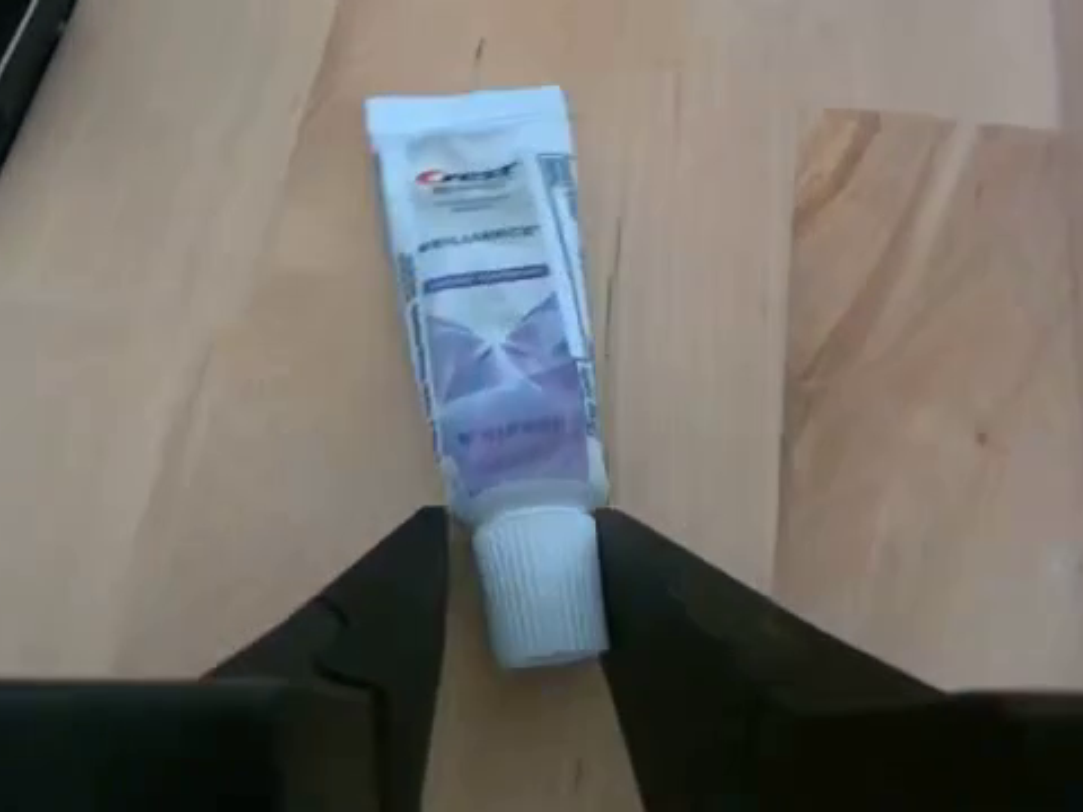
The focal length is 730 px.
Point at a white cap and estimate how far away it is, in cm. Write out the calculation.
Location: (538, 551)
Edge pixels: (531, 507), (549, 664)
Apparent span = √((549 − 531)² + (664 − 507)²) = 158 px
Physical span ≈ 1.9 cm
Depth = focal length × physical span / apparent span = 730 × 1.9 / 158 = 8.8 cm
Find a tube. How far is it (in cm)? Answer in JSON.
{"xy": [472, 149], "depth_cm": 12.0}
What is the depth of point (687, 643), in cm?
7.1
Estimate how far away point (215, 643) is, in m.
0.109
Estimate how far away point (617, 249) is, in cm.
12.4
